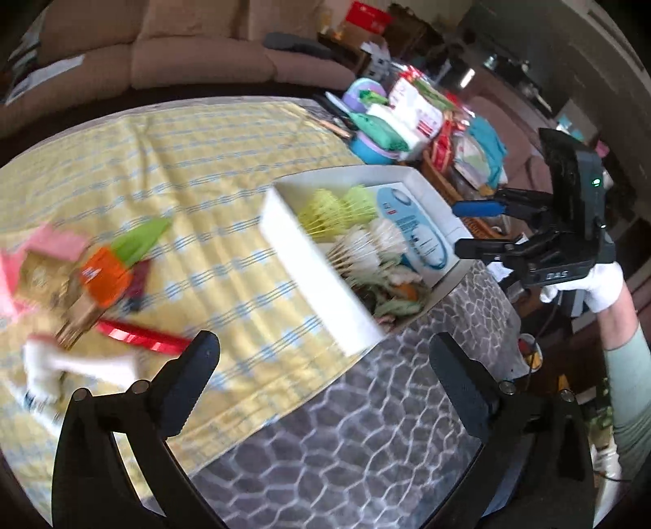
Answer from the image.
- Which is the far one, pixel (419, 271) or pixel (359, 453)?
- pixel (419, 271)
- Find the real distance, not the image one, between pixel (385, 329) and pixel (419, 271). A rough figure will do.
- about 13 centimetres
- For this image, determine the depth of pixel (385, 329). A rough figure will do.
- about 23 centimetres
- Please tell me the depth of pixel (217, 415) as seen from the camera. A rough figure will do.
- about 17 centimetres
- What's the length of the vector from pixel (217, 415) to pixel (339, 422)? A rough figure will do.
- about 11 centimetres
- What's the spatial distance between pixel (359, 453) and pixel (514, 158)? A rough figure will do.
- about 181 centimetres
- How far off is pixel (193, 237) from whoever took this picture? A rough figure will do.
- about 24 centimetres
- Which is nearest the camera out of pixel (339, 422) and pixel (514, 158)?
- pixel (339, 422)
